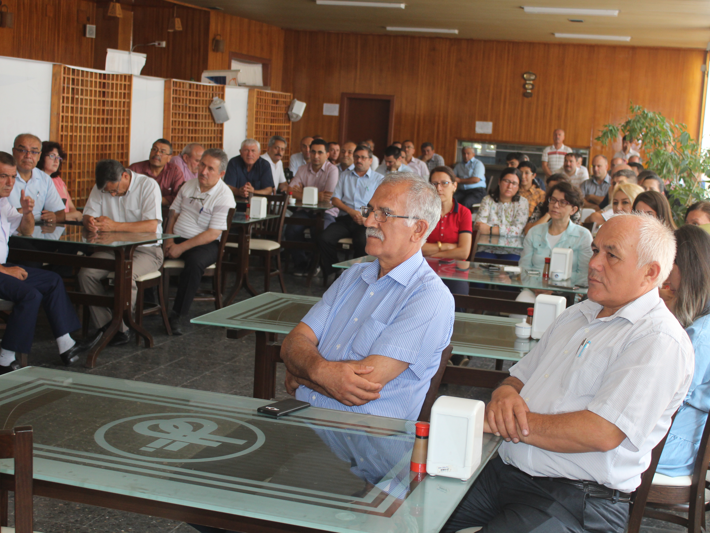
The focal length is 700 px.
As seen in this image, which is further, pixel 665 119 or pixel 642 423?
pixel 665 119

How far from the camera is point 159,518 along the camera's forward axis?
2.29m

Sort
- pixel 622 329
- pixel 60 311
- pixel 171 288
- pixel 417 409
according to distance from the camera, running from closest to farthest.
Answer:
pixel 622 329, pixel 417 409, pixel 60 311, pixel 171 288

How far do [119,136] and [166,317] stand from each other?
10.6 feet

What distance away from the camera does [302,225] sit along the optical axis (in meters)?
7.68

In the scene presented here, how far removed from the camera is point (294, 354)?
2.23 m

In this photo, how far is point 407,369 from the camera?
210 cm

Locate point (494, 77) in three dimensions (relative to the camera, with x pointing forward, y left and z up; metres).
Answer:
(12.98, -2.59, 3.51)

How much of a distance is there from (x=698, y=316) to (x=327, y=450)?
138cm

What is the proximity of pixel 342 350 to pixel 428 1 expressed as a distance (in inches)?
326

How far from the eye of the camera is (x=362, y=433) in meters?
1.70

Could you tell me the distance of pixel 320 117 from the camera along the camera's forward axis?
13.7 metres

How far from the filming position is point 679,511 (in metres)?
2.18

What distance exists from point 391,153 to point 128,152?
3.16 metres

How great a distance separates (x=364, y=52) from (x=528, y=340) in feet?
37.4

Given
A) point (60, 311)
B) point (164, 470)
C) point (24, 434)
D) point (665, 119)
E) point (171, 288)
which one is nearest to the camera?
point (24, 434)

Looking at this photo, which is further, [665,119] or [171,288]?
[665,119]

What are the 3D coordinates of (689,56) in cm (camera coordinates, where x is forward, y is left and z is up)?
(1227, -592, 371)

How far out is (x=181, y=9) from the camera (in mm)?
11071

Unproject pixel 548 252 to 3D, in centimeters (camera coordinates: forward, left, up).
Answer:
(464, -129, 9)

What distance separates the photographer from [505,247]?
5813mm

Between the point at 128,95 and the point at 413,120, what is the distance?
6859 mm
